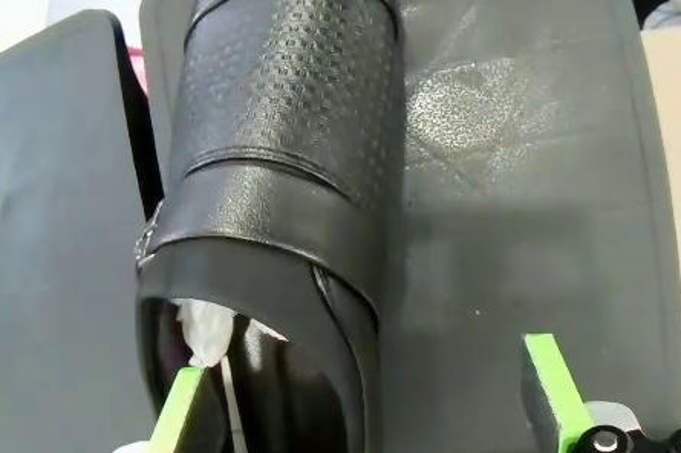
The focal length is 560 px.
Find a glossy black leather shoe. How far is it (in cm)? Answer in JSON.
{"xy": [268, 230], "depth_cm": 13.7}
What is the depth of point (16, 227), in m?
0.257
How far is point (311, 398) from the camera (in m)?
0.188
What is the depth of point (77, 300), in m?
0.251
